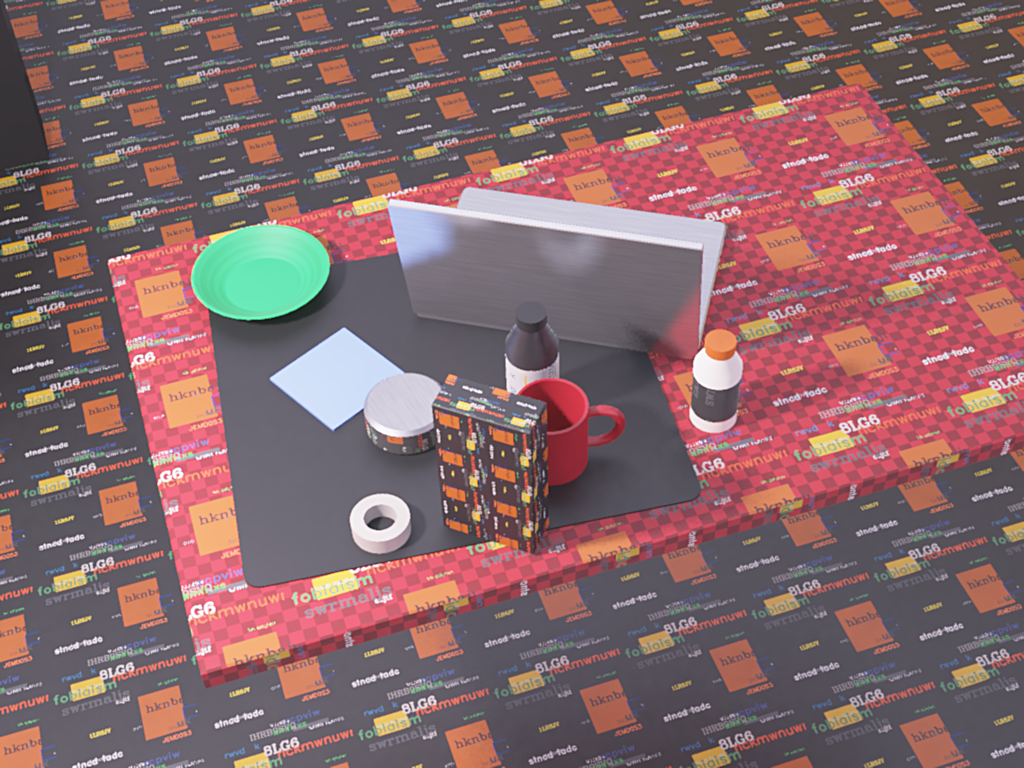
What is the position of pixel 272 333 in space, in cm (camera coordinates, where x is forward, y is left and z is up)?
(164.6, 25.8, 5.4)

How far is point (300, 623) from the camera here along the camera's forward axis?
1.397 m

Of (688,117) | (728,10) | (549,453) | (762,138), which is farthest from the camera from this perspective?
(728,10)

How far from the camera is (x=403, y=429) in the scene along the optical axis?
1502 millimetres

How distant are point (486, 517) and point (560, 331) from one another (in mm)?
271

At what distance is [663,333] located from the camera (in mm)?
1570

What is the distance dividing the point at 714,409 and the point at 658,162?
428 mm

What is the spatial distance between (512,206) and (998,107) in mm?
1655

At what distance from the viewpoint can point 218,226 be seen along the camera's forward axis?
287.7cm

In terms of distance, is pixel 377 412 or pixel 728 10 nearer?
pixel 377 412

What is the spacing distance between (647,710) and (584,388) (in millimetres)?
743

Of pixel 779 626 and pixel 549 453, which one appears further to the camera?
pixel 779 626

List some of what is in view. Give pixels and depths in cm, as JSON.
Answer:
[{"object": "mug", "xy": [565, 415], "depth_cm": 151.7}]

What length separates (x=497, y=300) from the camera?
159.0 cm

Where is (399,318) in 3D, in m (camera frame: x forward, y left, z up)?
(1.656, 0.122, 0.071)

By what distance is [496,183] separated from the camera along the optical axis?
5.930 feet

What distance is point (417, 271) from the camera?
157.7 centimetres

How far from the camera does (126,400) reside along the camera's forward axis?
8.476 ft
